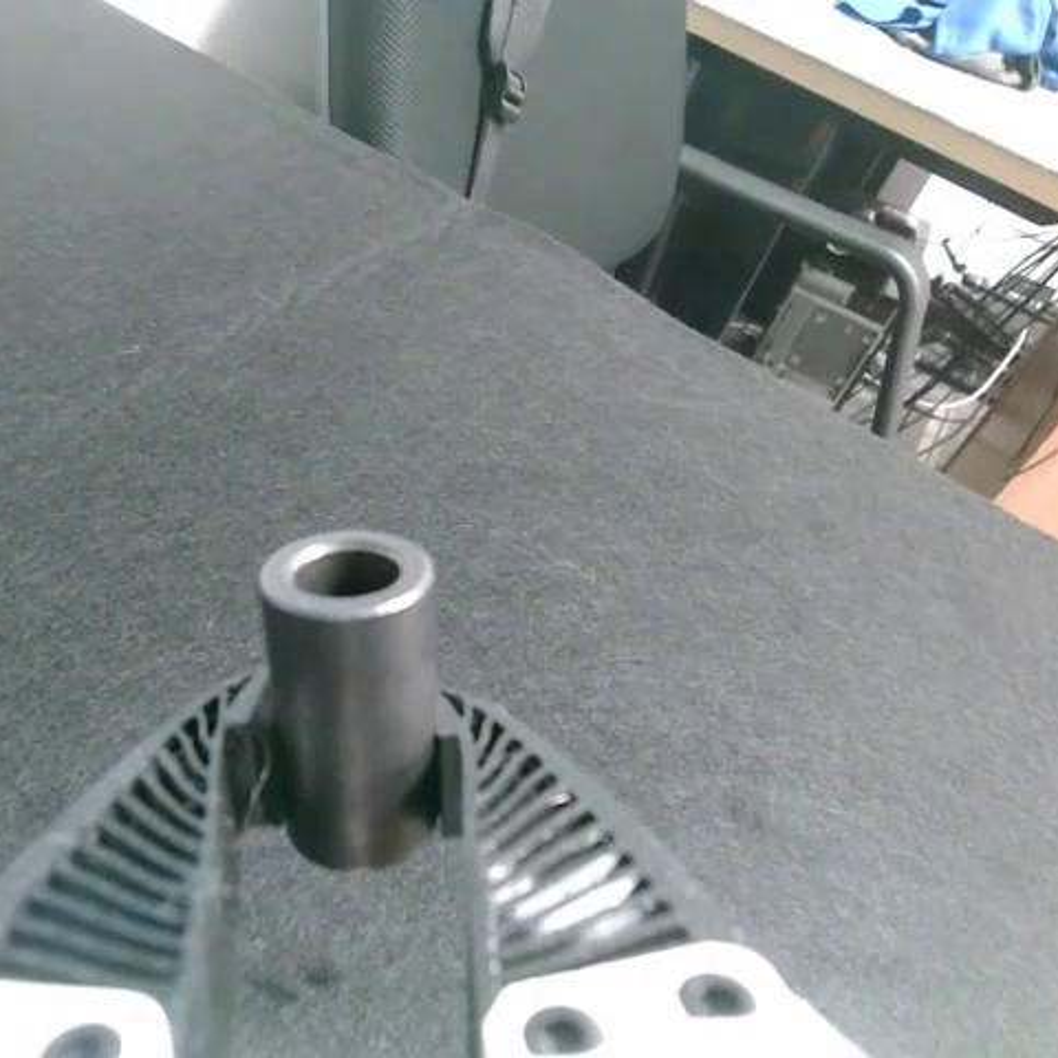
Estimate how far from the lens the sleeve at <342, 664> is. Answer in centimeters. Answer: roughly 10.4 cm
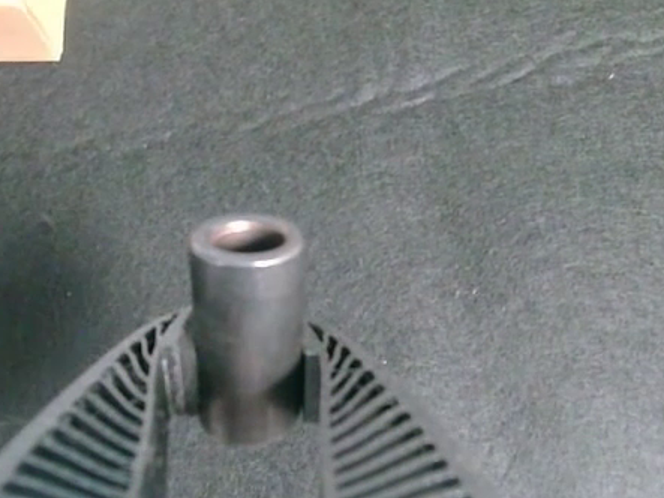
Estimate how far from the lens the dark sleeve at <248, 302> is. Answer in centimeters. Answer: roughly 11.3 cm
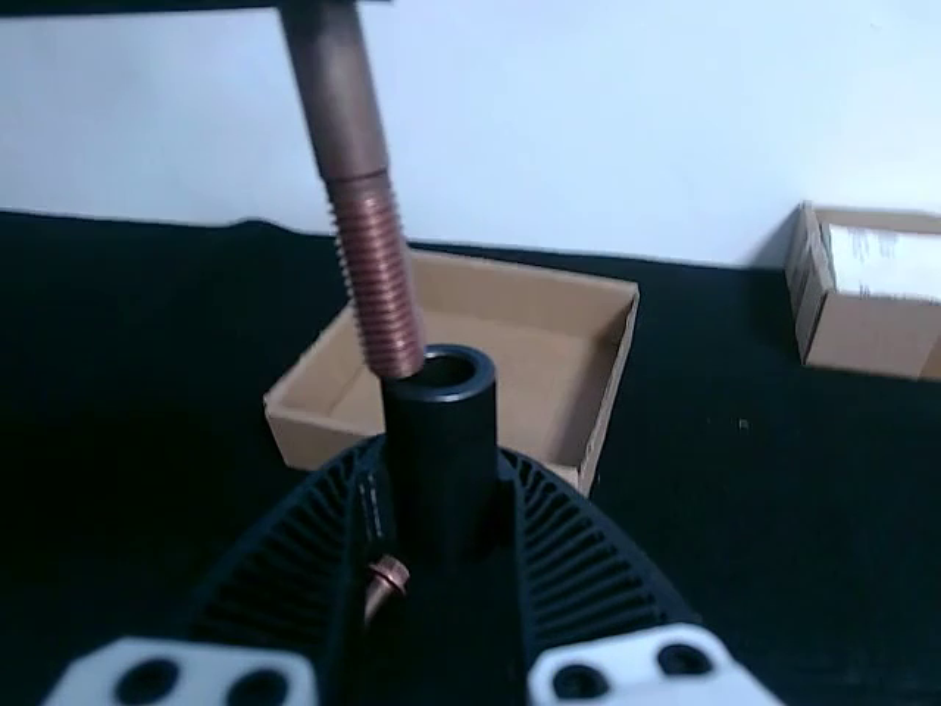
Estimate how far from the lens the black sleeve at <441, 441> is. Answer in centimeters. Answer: roughly 10.8 cm
